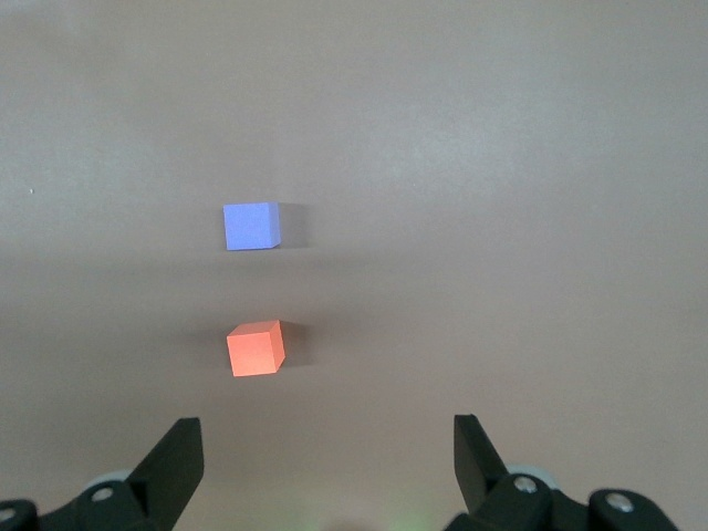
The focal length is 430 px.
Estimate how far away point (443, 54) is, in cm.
57.3
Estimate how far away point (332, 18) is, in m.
0.572
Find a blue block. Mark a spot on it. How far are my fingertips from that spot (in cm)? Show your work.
Where the fingertips would meet: at (328, 423), depth ≈ 16.4 cm
Blue block: at (251, 224), depth ≈ 56.2 cm
Ahead = object depth − fingertip depth = 56.2 − 16.4 = 39.8 cm
Right of the fingertips ≈ -12.7 cm
Down from the fingertips ≈ -11.6 cm
Total distance = √(ahead² + right² + down²) = √(39.8² + (-12.7)² + (-11.6)²) = 43.4 cm
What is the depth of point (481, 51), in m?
0.570
